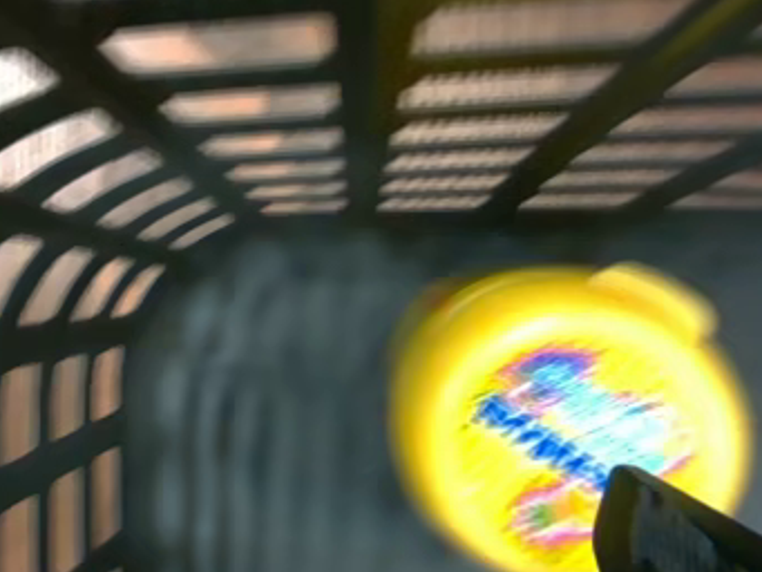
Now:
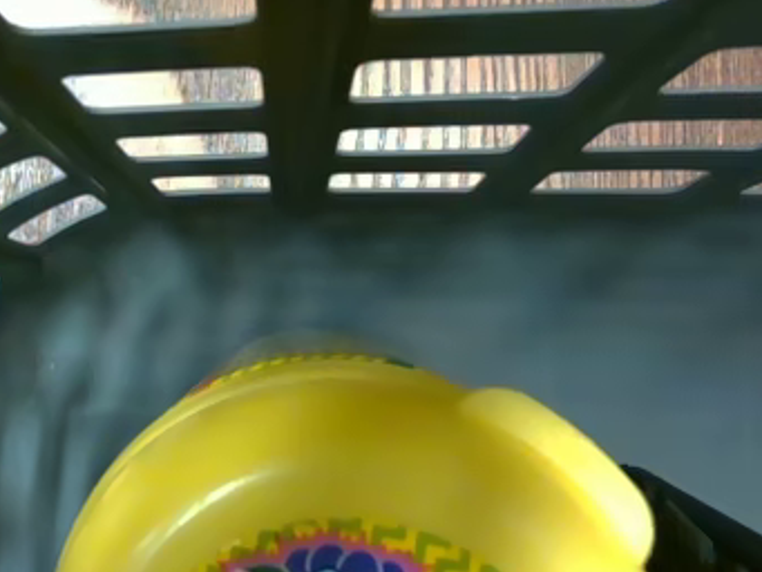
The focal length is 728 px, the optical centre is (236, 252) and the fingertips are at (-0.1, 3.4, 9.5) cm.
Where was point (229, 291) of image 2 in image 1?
[314, 277]
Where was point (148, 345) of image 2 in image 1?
[258, 316]
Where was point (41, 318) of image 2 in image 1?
[180, 300]
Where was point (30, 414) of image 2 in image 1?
[177, 364]
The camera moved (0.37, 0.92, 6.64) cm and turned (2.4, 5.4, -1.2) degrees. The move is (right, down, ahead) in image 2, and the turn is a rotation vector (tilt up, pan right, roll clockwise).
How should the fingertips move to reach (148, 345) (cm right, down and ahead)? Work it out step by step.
Match in image 1: (258, 316)
Lens distortion: small
Without the rotation = (258, 316) rotated by (-2.4, -5.4, 1.2) degrees = (188, 347)
Parallax in x = 188 - 148 = 40 px
Pixels from centre = 188 - 236 = -48 px
Depth = (focal length * move right - pixels from centre * move ahead) / parallax = (728 * 0.37 - (-48) * 6.64) / 40 = (269.36 - (-318.72)) / 40 = 588.08 / 40 = 14.7 cm
Right of the camera = (x - centre x) * depth / focal length = (148 - 236) * 14.7 / 728 = -1.8 cm
Down from the camera = (y - centre y) * depth / focal length = (345 - 252) * 14.7 / 728 = 1.9 cm
Offset = (right, down, depth) - fingertips = (-1.8, 1.9, 14.7) - (-0.1, 3.4, 9.5) = (-1.7, -1.5, 5.2) cm
If I closed now, would that point be between the fingertips? no
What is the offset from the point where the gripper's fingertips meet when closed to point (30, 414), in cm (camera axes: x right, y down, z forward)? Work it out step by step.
Match in image 1: (177, 364)
Lens distortion: small
Without the rotation = (177, 364) rotated by (-2.4, -5.4, 1.2) degrees = (104, 395)
Parallax in x = 104 - 30 = 74 px
Pixels from centre = 104 - 236 = -132 px
Depth = (focal length * move right - pixels from centre * move ahead) / parallax = (728 * 0.37 - (-132) * 6.64) / 74 = (269.36 - (-876.48)) / 74 = 1145.84 / 74 = 15.5 cm
Right of the camera = (x - centre x) * depth / focal length = (30 - 236) * 15.5 / 728 = -4.4 cm
Down from the camera = (y - centre y) * depth / focal length = (414 - 252) * 15.5 / 728 = 3.4 cm
Offset = (right, down, depth) - fingertips = (-4.4, 3.4, 15.5) - (-0.1, 3.4, 9.5) = (-4.3, 0.0, 6.0) cm
If I closed now, would that point be between the fingertips? no
